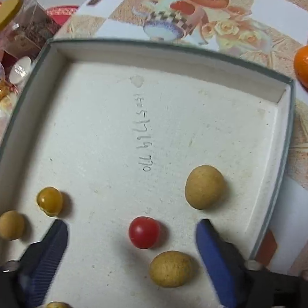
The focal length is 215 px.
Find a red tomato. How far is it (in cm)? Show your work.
Position in the image: (143, 232)
Edges: (128, 229), (160, 236)
Size in the image = sqrt((160 - 128)**2 + (236 - 229)**2) = 33 px
True size ~ 2.1 cm
Distance = focal length * true size / size in the image = 215 * 2.1 / 33 = 13.7 cm
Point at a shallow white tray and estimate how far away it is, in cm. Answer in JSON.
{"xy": [280, 124], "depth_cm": 11.8}
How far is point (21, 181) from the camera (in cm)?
19.0
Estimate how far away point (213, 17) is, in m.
0.157
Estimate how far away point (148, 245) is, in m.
0.132
